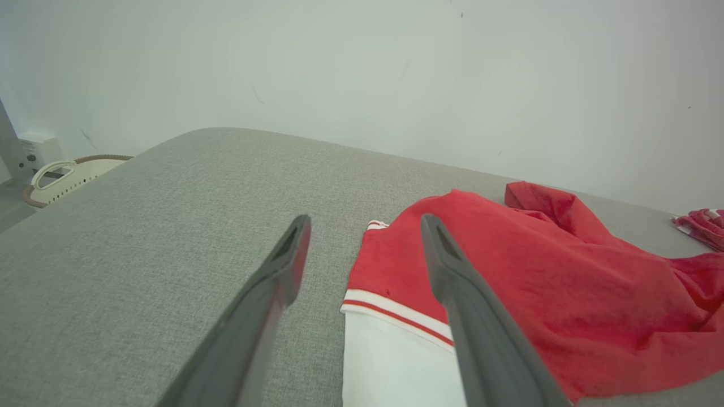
Between the garment at (537,283) and the surface at (344,70), the one more in the foreground is the garment at (537,283).
Relative to the surface at (95,375), the surface at (260,243) is further back by 8.6 cm.
The surface at (563,334) is at a depth of 17.5 cm.
Along the camera's viewing axis, the surface at (229,26) is 52.5 cm out.
The estimated depth of the surface at (332,111) from the camera is 58.9 cm.
Between the surface at (260,243) and the garment at (537,283), the distance is 20.9 cm.
From the viewpoint of this photo, the surface at (460,38) is 51.2 cm away.
The surface at (460,38) lies at a distance from the surface at (229,26) of about 44.5 cm.
